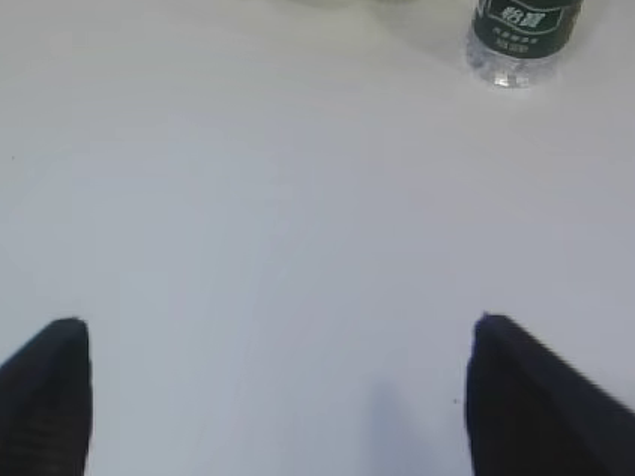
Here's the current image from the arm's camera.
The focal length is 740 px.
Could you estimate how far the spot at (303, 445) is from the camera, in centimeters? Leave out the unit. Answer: 34.1
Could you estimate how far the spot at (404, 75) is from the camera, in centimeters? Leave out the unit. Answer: 47.7
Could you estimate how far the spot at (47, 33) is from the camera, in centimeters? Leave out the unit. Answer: 48.1
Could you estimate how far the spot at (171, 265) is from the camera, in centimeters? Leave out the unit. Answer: 38.8
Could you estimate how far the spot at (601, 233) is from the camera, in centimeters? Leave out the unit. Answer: 41.6
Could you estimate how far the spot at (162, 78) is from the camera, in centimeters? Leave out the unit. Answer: 46.4
